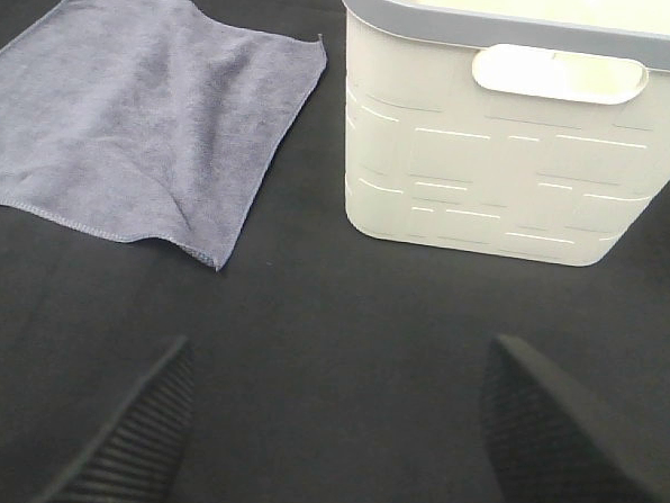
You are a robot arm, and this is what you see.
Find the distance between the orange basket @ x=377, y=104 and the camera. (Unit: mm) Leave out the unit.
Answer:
no orange basket in this image
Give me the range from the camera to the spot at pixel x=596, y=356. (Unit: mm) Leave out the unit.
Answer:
401
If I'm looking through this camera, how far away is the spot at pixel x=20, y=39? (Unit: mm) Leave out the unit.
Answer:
572
